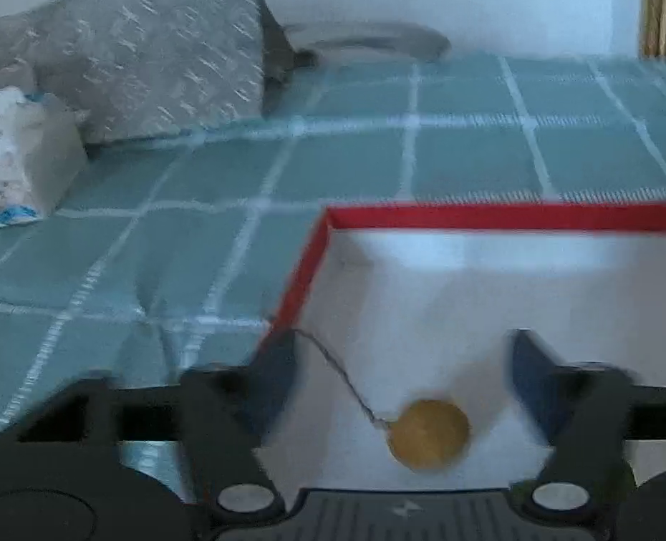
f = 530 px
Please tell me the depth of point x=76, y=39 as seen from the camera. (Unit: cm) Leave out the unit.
40.5
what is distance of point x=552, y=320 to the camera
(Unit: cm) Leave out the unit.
22.0
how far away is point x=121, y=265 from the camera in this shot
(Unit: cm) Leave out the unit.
30.5
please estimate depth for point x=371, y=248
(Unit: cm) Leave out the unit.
26.4
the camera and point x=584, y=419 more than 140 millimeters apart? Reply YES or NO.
NO.
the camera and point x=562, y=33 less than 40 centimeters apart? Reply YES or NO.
NO.
